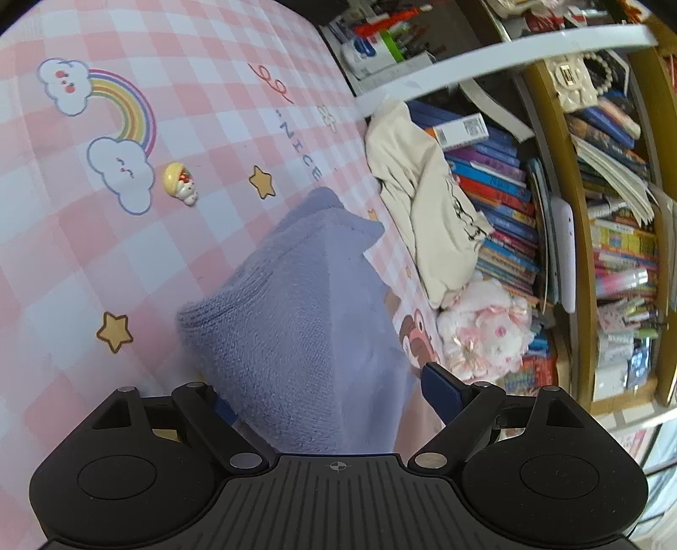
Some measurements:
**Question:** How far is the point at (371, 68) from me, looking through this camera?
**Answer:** 47.4 cm

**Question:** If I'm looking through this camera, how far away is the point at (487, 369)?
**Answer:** 53.6 cm

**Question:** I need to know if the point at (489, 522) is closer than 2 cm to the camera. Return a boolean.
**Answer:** False

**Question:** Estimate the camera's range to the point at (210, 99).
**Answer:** 17.0 cm

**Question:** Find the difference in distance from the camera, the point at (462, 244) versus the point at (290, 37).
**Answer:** 21.7 cm

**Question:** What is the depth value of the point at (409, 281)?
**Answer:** 44.9 cm

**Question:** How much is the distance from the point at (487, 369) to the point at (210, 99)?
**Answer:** 58.5 cm

